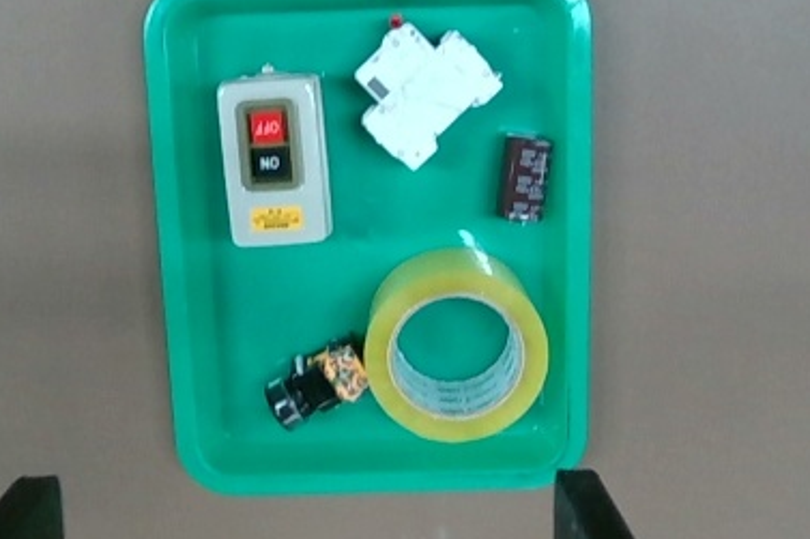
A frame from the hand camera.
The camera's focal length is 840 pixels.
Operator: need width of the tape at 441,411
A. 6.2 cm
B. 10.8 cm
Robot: B.
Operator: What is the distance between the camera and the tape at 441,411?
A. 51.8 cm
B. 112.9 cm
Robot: A.
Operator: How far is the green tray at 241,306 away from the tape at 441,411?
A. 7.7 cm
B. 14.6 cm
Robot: B.
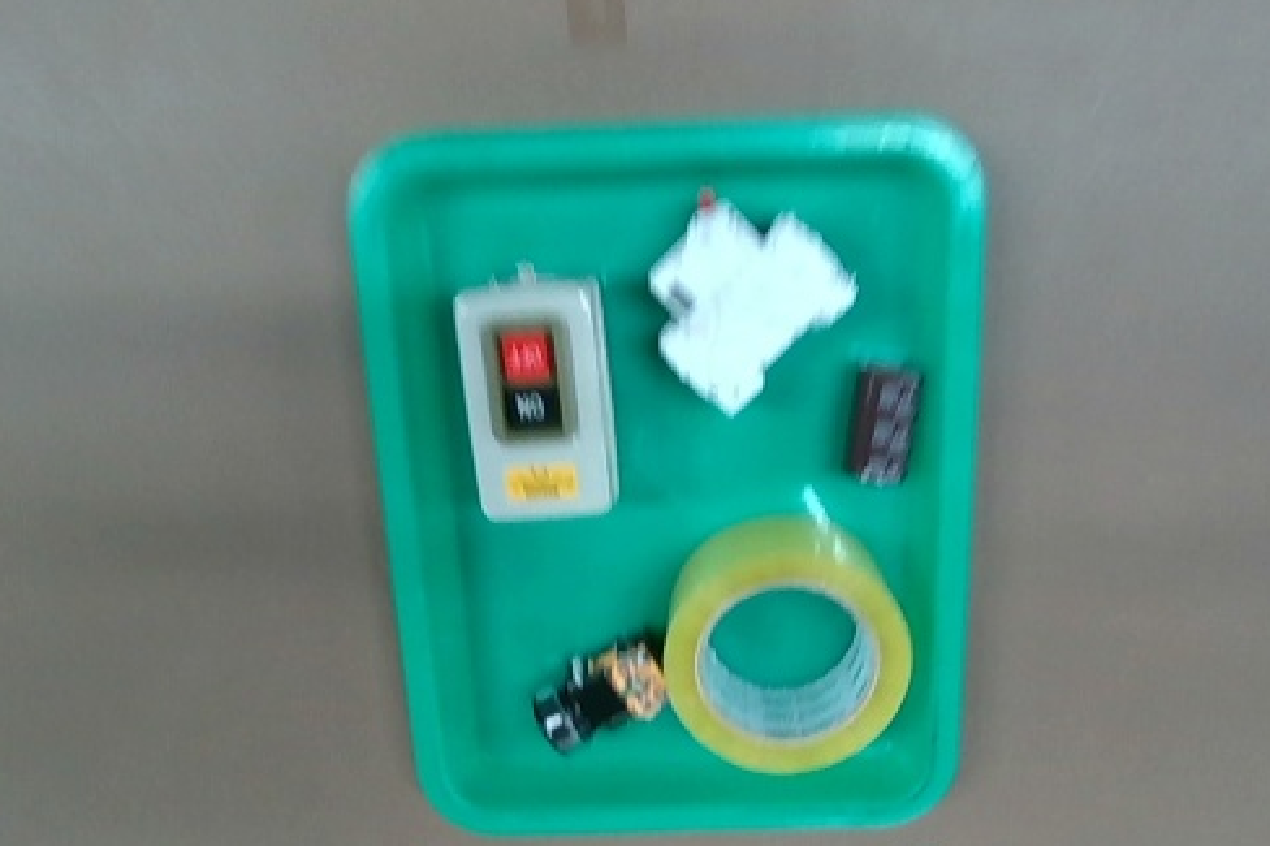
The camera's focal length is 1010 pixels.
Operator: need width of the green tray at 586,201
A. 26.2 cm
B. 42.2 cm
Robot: A.
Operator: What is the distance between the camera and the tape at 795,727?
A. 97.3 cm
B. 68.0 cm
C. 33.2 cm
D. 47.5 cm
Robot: D.
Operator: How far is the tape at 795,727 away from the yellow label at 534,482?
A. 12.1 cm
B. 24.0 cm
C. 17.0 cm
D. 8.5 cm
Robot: C.
